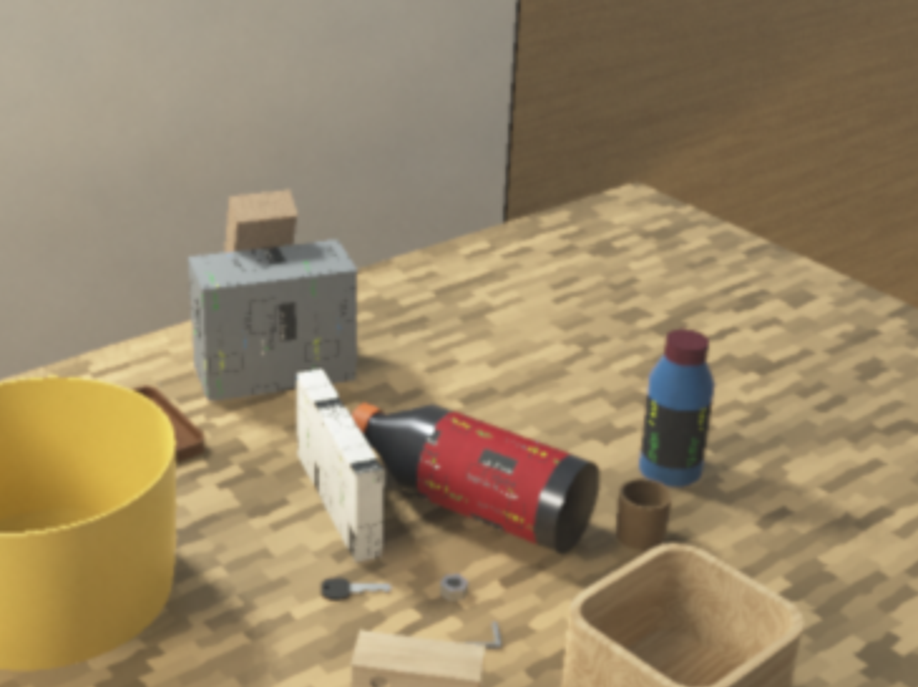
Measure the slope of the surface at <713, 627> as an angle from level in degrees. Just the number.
90
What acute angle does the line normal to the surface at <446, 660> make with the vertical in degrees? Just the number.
0
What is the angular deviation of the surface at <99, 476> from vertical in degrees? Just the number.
5
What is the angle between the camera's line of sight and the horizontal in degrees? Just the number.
29
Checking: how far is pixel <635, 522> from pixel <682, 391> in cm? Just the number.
10.2
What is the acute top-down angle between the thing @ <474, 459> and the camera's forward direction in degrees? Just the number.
60
